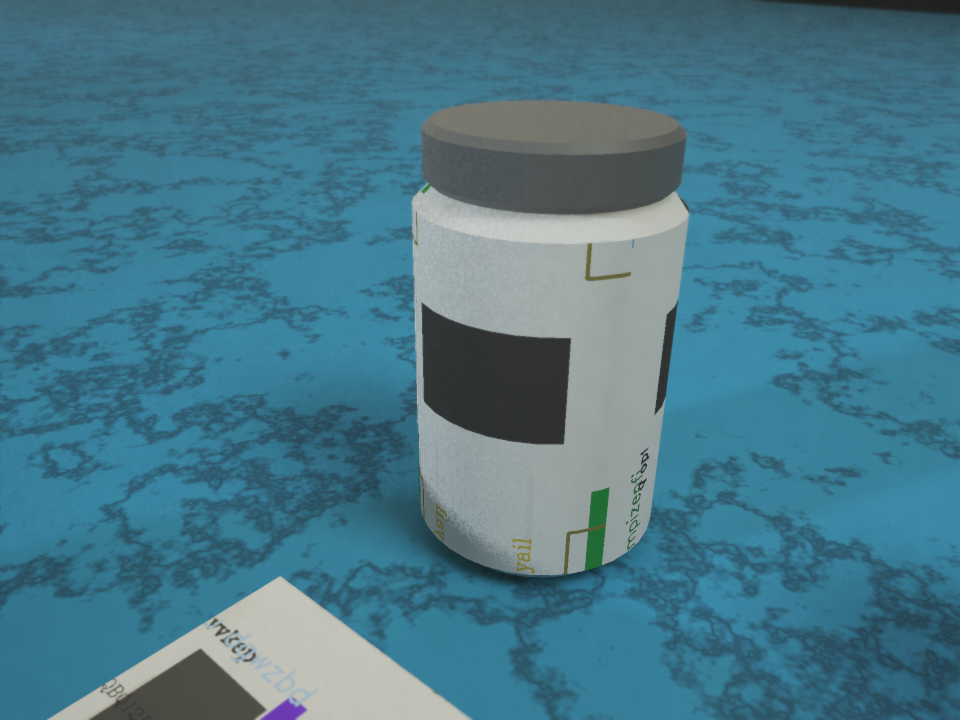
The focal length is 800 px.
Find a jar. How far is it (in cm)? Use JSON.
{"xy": [544, 327], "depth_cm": 17.7}
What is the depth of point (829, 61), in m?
1.477
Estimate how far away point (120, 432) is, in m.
0.281
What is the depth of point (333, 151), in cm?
71.1
